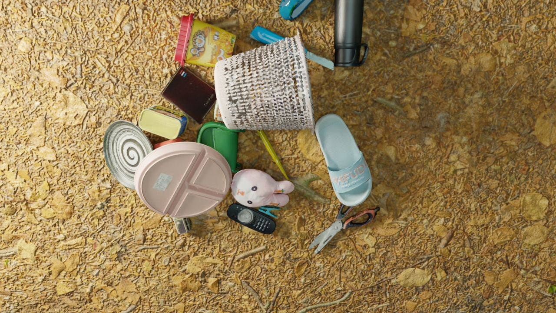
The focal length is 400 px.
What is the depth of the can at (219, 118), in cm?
97.5
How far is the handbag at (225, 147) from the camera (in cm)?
99.4
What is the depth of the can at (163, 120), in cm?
96.2
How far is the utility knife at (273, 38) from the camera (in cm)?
95.0
